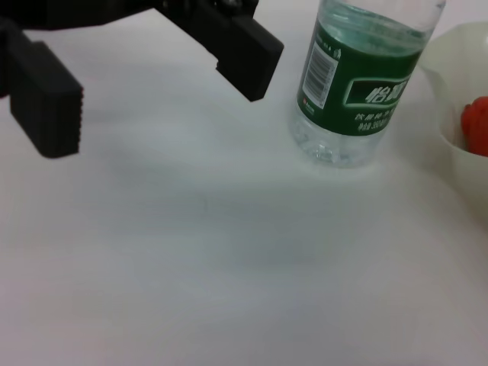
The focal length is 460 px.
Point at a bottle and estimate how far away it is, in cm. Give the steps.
Pixel: (368, 45)
Edges: (305, 61), (404, 86)
Size in pixels = √((404 − 305)² + (86 − 61)²) = 102 px
Actual size ≈ 5.6 cm
Depth = focal length × actual size ÷ size in pixels = 460 × 5.6 ÷ 102 = 25.3 cm
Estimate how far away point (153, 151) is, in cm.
28.1
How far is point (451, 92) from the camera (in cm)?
30.8
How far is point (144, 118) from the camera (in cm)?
29.9
